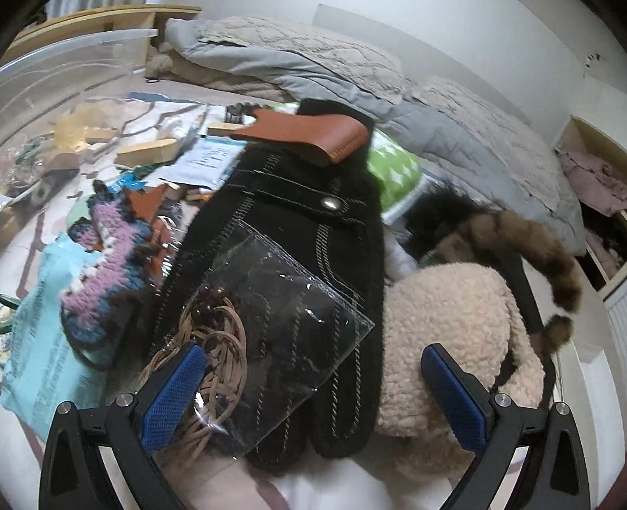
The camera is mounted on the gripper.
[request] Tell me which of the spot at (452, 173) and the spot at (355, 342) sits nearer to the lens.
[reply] spot at (355, 342)
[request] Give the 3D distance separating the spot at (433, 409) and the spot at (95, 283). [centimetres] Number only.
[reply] 16.9
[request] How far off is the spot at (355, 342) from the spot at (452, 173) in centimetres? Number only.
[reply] 69.9
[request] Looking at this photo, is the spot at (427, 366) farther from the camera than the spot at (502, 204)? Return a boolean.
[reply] False
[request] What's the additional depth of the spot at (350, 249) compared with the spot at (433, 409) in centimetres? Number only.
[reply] 5.0
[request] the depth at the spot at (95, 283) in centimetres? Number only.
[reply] 8.9
